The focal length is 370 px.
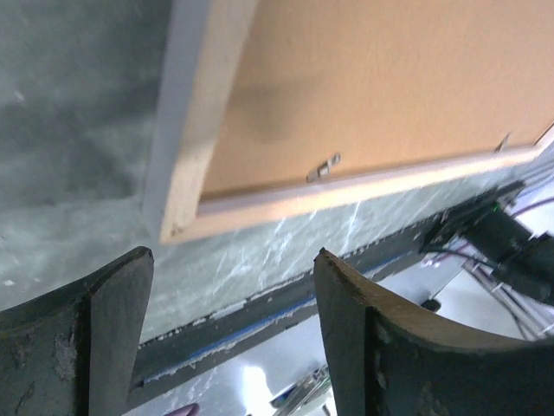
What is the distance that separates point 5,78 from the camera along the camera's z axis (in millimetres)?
99

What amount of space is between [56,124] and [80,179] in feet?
0.09

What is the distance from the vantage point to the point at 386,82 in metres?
0.19

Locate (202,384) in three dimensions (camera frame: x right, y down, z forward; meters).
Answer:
(-0.082, 0.194, 0.403)

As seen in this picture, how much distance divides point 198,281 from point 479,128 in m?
0.24

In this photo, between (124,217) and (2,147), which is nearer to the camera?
(2,147)

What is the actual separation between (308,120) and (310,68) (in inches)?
1.10

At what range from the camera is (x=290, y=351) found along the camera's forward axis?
1.717ft

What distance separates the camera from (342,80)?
0.561 feet

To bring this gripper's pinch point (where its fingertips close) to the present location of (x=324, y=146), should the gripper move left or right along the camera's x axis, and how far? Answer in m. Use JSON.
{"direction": "right", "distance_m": 0.043}

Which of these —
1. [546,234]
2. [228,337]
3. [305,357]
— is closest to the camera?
[228,337]

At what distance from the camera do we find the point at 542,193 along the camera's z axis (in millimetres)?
731

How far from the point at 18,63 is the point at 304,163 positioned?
0.13 meters

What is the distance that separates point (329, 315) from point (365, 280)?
0.066 ft

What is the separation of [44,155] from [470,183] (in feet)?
1.40

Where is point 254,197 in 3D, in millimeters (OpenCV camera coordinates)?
(-12, -5, 185)

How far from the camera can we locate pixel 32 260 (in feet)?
0.49

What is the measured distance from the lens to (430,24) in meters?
0.18

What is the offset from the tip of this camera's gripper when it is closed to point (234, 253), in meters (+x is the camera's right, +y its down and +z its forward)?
(-0.010, 0.011, 0.096)

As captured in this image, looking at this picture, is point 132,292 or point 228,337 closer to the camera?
point 132,292

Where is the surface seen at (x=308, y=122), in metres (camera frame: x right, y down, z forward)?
(0.015, -0.040, 0.179)

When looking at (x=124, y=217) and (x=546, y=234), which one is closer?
(x=124, y=217)

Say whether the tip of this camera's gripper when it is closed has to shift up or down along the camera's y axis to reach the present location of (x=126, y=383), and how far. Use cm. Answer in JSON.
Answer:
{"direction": "down", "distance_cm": 3.8}

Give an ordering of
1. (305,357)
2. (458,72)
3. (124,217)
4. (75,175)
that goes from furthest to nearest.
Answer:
(305,357) > (458,72) > (124,217) > (75,175)

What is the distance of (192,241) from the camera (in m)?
0.21

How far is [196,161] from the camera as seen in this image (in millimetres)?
136

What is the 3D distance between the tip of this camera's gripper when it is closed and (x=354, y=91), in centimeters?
9.8
